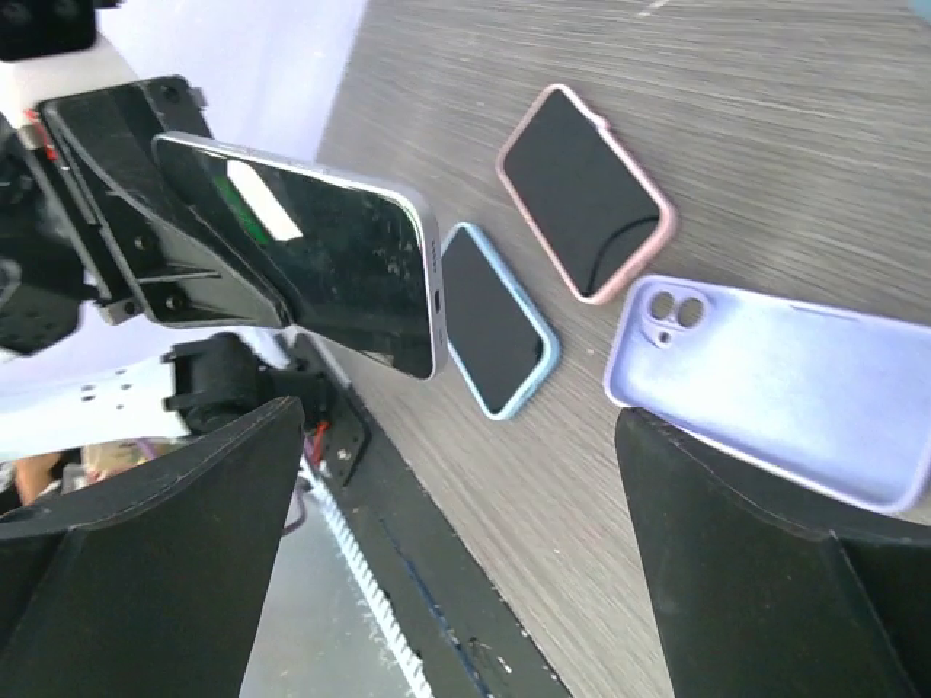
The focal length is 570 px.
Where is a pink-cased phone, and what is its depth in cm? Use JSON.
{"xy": [661, 236], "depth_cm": 30.9}
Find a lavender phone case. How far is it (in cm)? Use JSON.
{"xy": [812, 391], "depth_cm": 25.2}
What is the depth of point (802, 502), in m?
0.082
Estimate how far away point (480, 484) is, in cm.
40.9
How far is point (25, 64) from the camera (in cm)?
22.8
